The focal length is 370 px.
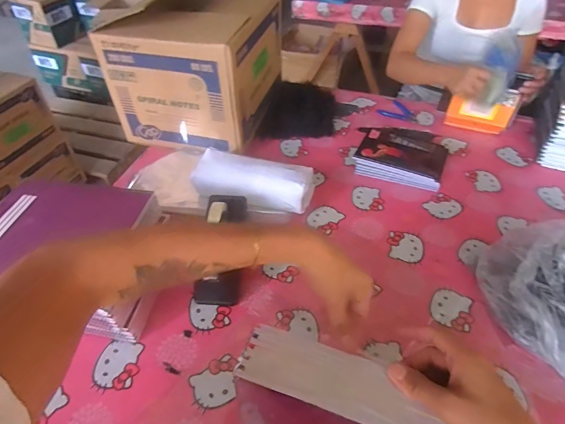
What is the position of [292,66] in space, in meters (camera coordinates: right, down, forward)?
(0.069, -0.988, 2.512)

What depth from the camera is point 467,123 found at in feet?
3.595

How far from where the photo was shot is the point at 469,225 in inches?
32.30

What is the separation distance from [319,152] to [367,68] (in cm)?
148.7

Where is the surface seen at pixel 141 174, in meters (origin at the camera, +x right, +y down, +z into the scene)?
(-0.361, -0.097, 0.944)

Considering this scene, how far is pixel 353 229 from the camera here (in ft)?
2.686

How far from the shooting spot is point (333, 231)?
80.9 cm

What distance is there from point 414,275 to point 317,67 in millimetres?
1982

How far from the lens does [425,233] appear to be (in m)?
0.806

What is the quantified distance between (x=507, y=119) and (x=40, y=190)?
1162 mm

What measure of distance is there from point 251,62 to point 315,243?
679 millimetres

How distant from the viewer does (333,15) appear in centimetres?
207.7

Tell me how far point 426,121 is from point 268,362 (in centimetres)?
98.5

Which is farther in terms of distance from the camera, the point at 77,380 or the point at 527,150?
the point at 527,150

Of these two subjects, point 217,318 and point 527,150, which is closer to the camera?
point 217,318

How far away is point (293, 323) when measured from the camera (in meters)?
0.659

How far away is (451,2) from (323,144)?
0.623 meters

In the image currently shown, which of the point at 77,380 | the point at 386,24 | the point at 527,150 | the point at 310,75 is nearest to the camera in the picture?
the point at 77,380

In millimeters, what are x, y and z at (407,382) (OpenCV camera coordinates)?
(110, 151, 332)

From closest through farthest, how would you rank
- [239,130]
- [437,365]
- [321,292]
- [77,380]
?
[437,365]
[321,292]
[77,380]
[239,130]

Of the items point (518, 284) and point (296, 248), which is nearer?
point (296, 248)

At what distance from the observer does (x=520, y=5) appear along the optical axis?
1.146 metres

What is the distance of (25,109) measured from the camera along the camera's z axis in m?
1.721
